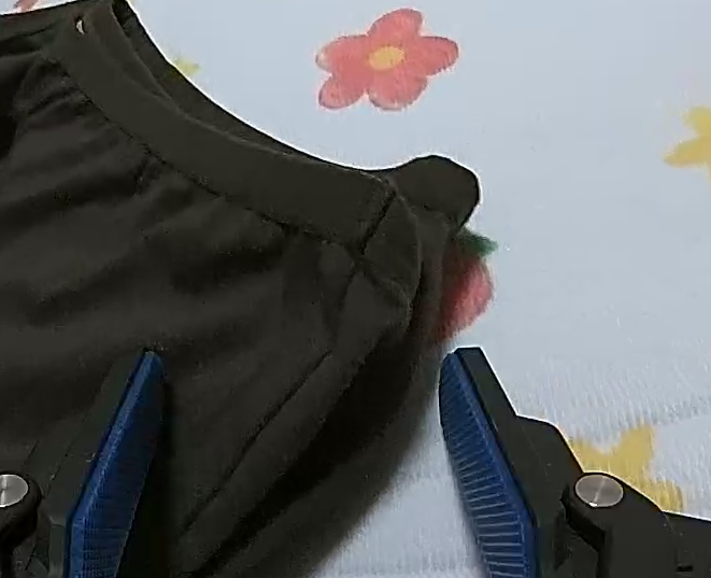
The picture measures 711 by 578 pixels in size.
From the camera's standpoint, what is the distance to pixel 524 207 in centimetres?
18.0

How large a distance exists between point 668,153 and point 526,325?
0.066m

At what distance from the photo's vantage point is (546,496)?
0.085 m

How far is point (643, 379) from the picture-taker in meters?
0.147

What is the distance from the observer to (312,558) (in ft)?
0.466

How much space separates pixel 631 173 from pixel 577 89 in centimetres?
3.6

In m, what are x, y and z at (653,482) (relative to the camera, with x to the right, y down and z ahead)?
(0.063, 0.042, 0.131)

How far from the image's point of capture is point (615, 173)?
0.177 m

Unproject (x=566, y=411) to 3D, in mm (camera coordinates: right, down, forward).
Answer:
(47, 28, 147)

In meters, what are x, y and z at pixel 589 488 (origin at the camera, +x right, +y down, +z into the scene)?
(0.030, 0.026, 0.082)

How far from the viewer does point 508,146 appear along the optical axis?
0.628ft

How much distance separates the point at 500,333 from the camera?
16.2cm

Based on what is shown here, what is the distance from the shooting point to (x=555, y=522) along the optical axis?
80 mm

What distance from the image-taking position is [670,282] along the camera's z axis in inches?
6.16
